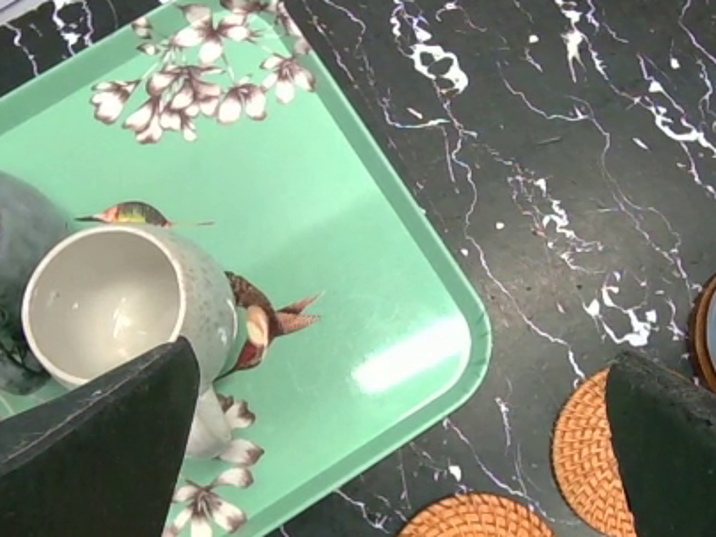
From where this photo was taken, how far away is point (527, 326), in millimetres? ~403 mm
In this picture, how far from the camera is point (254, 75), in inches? ~18 in
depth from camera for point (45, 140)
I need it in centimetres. ~45 cm
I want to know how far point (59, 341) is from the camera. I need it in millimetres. ~349 mm
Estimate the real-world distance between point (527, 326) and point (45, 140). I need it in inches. ~13 in
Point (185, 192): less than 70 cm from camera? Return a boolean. true
